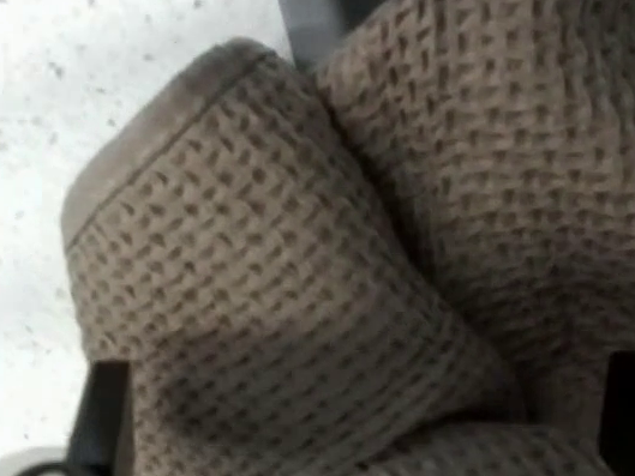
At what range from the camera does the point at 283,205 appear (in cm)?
15.3

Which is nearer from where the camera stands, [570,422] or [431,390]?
[431,390]

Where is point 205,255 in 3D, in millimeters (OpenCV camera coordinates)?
(-20, 3, 155)

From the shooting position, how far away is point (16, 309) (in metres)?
0.248

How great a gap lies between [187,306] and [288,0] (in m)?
0.065

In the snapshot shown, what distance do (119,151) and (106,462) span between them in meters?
0.060

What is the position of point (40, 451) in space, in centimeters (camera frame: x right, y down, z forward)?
(-9.0, 7.0, 27.3)

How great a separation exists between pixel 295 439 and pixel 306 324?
0.074 feet

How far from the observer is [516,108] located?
6.22 inches

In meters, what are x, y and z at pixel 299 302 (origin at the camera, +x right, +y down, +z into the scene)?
(-0.003, 0.011, 0.154)

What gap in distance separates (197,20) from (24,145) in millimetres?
58

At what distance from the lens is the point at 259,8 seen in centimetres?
19.7

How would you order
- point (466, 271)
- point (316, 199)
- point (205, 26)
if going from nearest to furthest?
point (316, 199) → point (466, 271) → point (205, 26)

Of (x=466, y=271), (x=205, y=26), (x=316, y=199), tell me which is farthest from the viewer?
(x=205, y=26)

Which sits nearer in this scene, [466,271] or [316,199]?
[316,199]

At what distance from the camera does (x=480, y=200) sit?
169 mm

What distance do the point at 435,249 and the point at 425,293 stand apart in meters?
0.016

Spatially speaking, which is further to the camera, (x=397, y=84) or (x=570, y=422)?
(x=570, y=422)

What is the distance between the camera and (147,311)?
0.528 ft

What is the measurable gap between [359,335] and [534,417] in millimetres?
56

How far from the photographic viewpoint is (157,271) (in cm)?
15.8

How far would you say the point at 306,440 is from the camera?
0.160m

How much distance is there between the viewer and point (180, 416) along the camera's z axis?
0.166 metres
